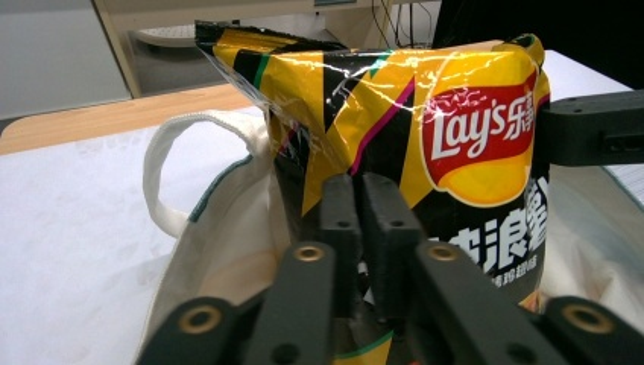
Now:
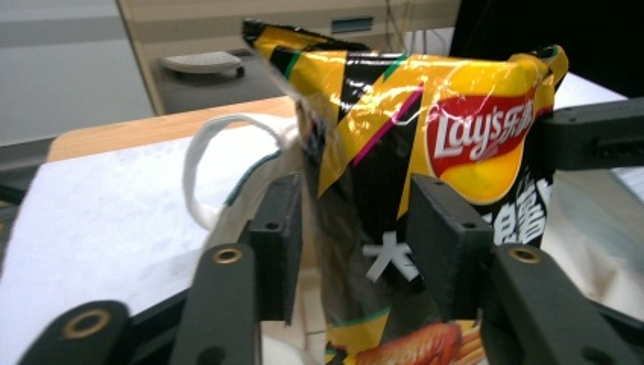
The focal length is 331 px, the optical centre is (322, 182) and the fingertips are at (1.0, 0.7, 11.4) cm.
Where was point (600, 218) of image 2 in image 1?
[595, 219]
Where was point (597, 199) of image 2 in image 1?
[590, 198]
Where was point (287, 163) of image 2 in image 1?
[260, 168]
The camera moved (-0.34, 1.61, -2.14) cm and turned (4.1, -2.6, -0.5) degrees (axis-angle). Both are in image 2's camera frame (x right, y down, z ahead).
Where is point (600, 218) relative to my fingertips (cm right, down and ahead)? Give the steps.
In image 1: (595, 219)
Lens distortion: small
With the camera's turn undone = (595, 219) rotated by (-4.1, 2.6, 0.5) degrees = (624, 248)
Parallax in y = 248 - 218 = 30 px
Pixels from centre = 248 - 182 = 66 px
Depth = (focal length * move down - pixels from centre * move ahead) / parallax = (331 * 1.61 - 66 * (-2.14)) / 30 = (532.91 - (-141.24)) / 30 = 674.15 / 30 = 22.5 cm
Right of the camera: about 19.2 cm
Down from the camera: about 2.4 cm
Offset = (right, down, depth) - fingertips = (19.2, 2.4, 22.5) - (1.0, 0.7, 11.4) = (18.2, 1.7, 11.1) cm
Between the fingers? no
